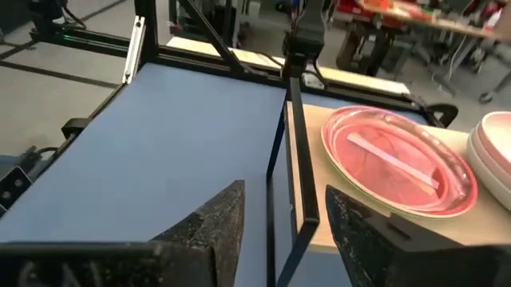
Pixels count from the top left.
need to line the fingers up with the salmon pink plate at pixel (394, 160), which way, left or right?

Right

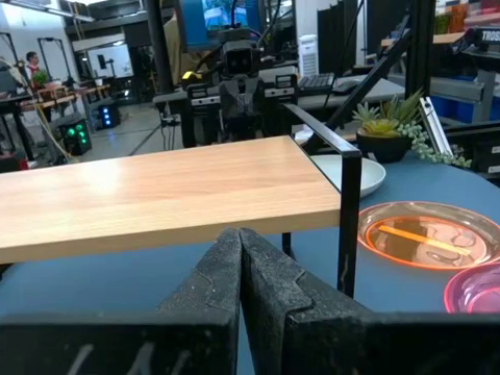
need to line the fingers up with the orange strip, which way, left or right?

Right

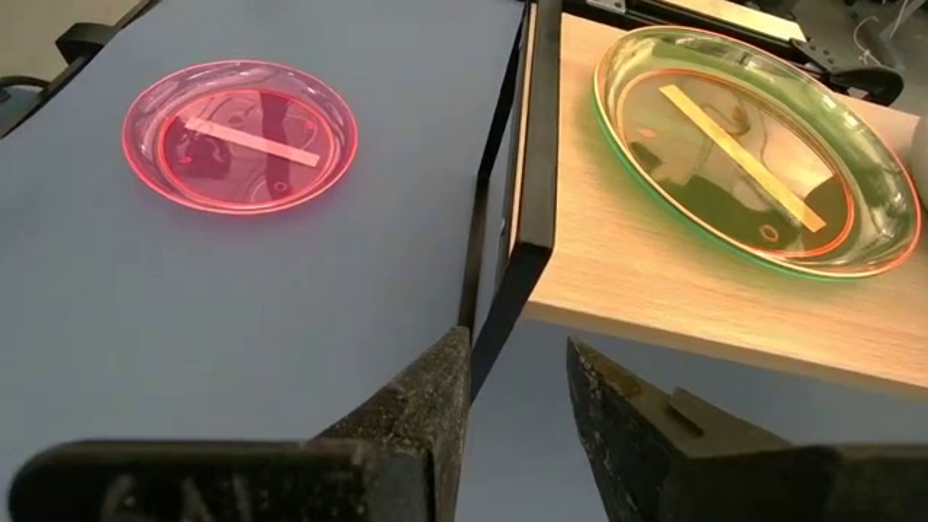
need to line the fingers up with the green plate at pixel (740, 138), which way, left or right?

Right

